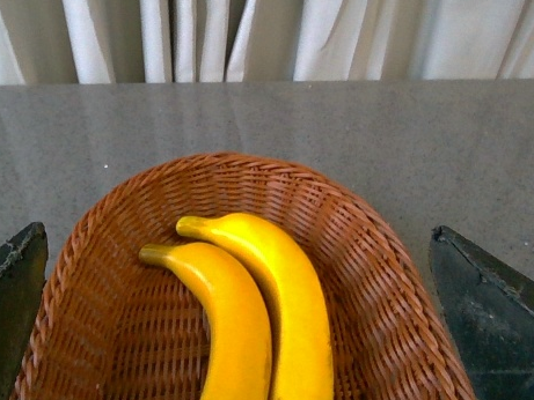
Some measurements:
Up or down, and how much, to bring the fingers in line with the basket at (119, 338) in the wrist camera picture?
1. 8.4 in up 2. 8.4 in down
2. 8.4 in down
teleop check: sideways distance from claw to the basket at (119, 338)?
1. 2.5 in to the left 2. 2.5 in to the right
1. 2.5 in to the left
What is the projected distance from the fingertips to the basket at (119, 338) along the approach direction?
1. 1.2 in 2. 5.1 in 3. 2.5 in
2. 5.1 in
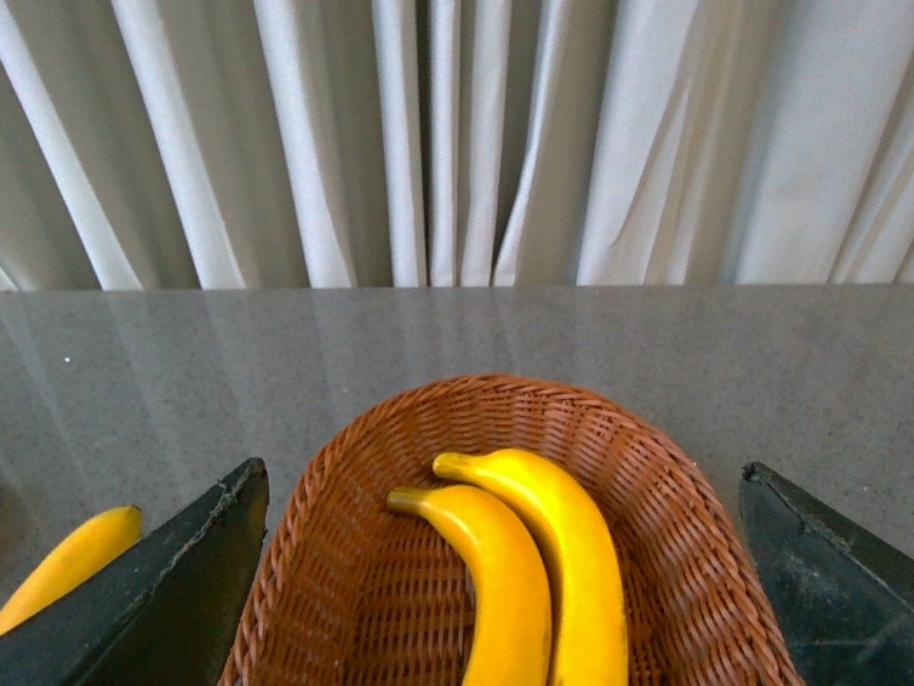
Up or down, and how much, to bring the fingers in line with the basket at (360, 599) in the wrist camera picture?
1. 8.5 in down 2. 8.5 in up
1. 8.5 in down
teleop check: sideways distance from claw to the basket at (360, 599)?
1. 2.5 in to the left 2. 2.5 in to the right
1. 2.5 in to the left
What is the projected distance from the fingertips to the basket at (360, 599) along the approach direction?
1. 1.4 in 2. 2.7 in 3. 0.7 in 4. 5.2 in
4. 5.2 in
